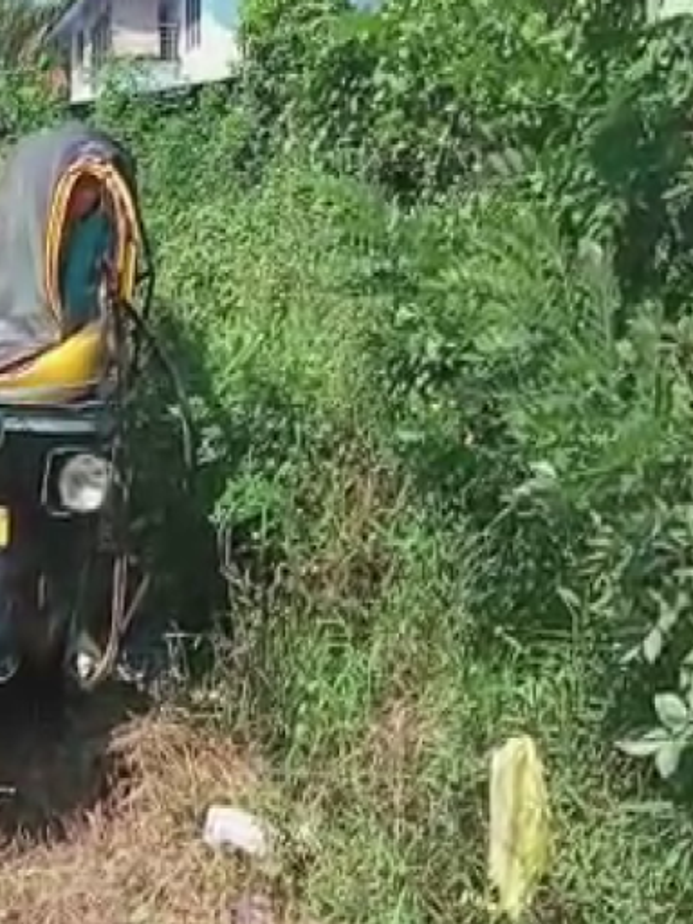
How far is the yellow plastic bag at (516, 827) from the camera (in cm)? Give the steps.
Endpoints: (519, 735), (519, 917)
Physical size ~ 34.8 cm
Size in pixels = 917 - 735 = 182 px
Focal length ~ 1810 px
Distance = focal length * physical size / size in pixels = 1810 * 34.8 / 182 = 346.1 cm
